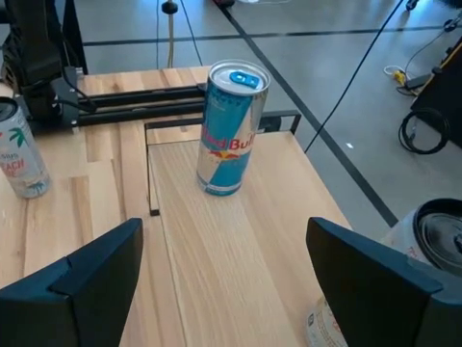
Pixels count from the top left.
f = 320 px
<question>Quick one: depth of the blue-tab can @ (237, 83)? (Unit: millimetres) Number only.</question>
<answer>261</answer>
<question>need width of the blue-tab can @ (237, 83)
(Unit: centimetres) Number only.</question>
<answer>4.8</answer>
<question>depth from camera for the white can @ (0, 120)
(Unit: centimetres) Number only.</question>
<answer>38.9</answer>
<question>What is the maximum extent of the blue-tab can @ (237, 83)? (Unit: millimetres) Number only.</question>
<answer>138</answer>
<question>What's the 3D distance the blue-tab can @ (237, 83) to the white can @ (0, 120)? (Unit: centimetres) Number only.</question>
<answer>30.8</answer>
